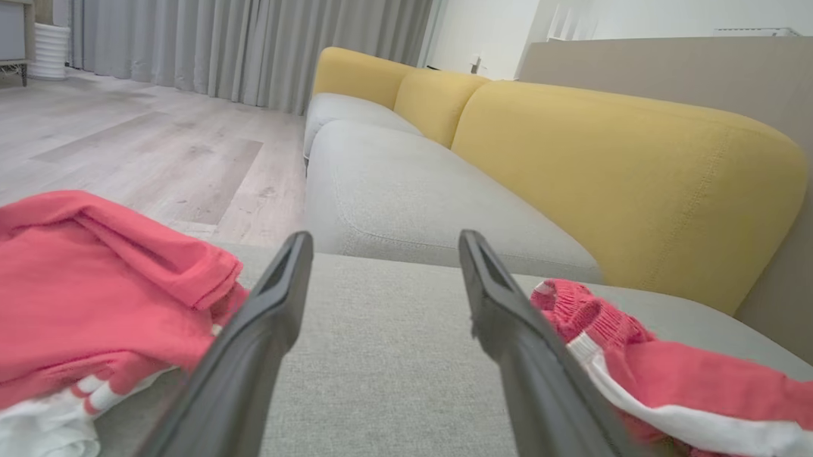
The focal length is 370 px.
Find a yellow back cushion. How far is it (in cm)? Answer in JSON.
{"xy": [667, 180], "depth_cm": 69.0}
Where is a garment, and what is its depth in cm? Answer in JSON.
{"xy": [81, 294], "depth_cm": 19.7}
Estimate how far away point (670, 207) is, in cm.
68.0
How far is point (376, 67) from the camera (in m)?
2.632
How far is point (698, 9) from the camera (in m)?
1.246
